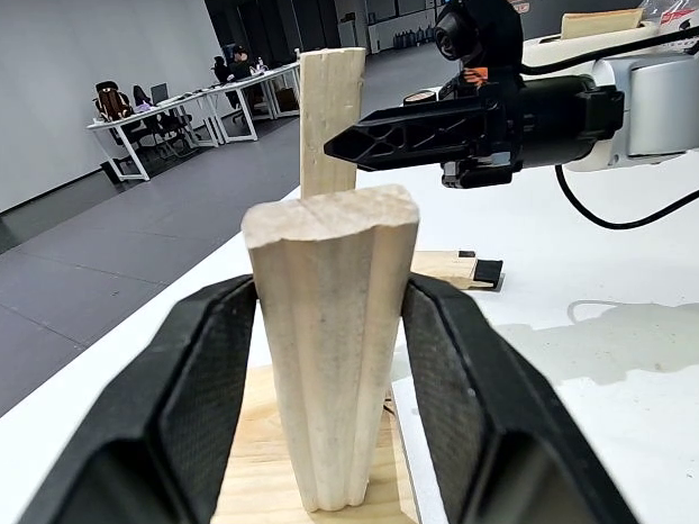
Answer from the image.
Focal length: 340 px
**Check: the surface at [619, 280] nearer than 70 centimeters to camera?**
Yep

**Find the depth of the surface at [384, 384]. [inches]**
Looks like 4.8 inches.

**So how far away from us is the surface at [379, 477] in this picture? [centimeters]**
21.5 centimeters, roughly.

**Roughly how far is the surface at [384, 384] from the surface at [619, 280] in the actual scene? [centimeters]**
Best guess: 33.8 centimeters.

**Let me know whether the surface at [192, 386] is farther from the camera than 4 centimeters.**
Yep

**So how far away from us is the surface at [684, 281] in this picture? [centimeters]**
Depth: 31.9 centimeters.

